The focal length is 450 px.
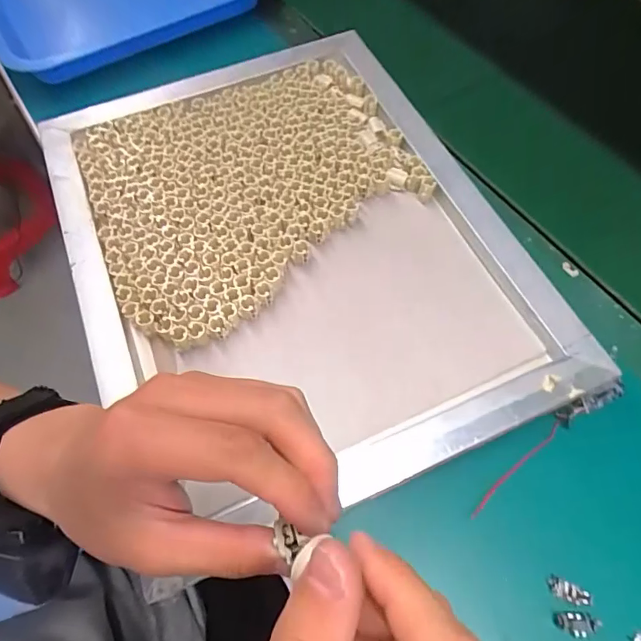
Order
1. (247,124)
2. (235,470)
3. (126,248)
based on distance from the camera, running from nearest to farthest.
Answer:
1. (235,470)
2. (126,248)
3. (247,124)

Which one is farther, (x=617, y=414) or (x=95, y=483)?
(x=617, y=414)

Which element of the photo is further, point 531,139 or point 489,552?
point 531,139

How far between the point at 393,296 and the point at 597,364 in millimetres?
171

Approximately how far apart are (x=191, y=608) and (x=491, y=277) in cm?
38.9

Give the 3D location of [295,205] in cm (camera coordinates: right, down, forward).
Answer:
(-2.3, -10.7, 41.7)

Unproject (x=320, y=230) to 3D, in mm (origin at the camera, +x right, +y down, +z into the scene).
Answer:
(0, -81, 406)

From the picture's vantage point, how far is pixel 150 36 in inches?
24.19

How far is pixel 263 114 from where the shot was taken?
47.8 centimetres

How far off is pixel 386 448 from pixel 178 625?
0.244 m

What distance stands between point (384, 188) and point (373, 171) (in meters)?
0.019

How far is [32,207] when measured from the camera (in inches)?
45.85

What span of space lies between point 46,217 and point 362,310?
3.616 feet

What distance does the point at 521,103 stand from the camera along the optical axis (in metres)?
0.503

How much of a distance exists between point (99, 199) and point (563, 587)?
0.486 m

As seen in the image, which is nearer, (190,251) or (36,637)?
(36,637)

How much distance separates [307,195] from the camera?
42.2cm

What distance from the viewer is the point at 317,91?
490mm

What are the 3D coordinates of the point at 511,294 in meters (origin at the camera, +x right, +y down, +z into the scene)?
(0.163, -0.022, 0.384)

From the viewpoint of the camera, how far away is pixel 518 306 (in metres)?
0.380

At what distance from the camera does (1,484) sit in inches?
8.57

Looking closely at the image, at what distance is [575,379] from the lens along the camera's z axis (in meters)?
0.337

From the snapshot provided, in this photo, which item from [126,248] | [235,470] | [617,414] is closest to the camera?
[235,470]
